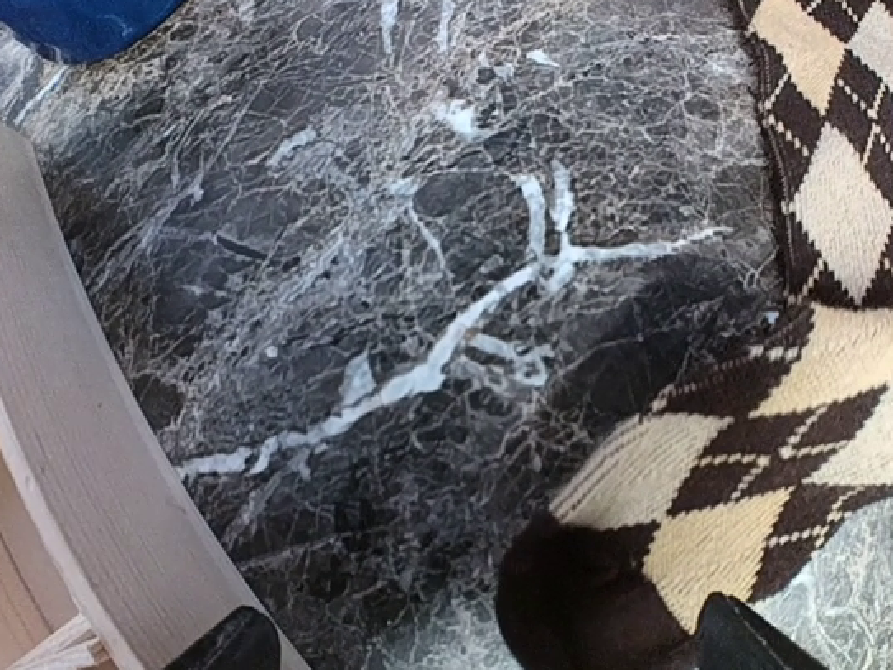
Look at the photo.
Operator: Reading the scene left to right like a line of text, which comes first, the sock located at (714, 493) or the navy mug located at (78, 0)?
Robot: the navy mug
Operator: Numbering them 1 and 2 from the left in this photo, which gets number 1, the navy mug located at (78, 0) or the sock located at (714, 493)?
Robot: the navy mug
